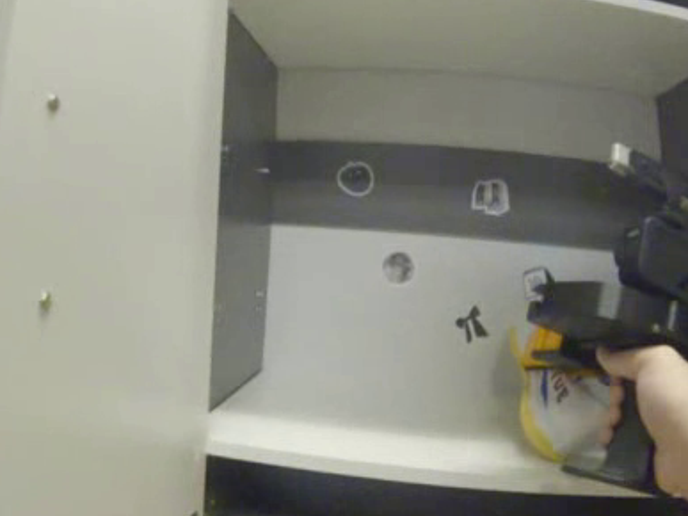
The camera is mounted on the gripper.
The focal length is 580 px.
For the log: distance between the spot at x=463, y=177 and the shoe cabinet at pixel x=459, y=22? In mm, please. 224 mm
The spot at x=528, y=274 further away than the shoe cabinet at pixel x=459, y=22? Yes
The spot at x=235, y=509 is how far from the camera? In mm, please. 701 mm
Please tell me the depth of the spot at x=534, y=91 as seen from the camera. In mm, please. 675 mm
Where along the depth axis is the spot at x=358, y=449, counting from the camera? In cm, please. 46.1 cm
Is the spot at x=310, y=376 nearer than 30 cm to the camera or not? No
